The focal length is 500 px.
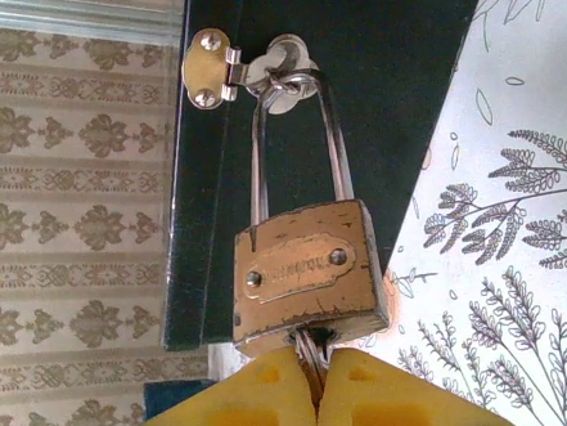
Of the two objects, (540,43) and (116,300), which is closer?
(540,43)

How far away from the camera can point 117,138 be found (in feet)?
2.600

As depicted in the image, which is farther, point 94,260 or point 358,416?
point 94,260

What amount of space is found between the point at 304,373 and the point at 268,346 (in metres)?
0.014

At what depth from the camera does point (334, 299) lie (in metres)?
0.086

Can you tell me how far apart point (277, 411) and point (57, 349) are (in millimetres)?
767

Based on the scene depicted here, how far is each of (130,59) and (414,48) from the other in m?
0.744

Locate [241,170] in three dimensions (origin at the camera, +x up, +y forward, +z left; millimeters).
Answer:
(13, 155, 13)

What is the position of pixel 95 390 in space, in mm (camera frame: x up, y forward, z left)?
(-257, 756, 272)

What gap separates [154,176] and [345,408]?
766mm

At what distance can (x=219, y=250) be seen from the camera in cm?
17.2

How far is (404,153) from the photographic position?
6.69 inches

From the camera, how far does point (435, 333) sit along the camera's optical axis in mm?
167

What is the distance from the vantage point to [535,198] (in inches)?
4.85

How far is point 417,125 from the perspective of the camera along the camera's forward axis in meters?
0.164

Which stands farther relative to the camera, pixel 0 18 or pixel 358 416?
pixel 0 18

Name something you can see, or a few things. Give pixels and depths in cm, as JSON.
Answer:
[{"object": "padlock", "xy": [306, 276], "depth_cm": 9.0}, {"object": "little latch", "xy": [244, 70], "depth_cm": 13.4}, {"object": "key", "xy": [307, 348], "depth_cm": 8.9}]

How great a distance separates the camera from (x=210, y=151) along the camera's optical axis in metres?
0.149
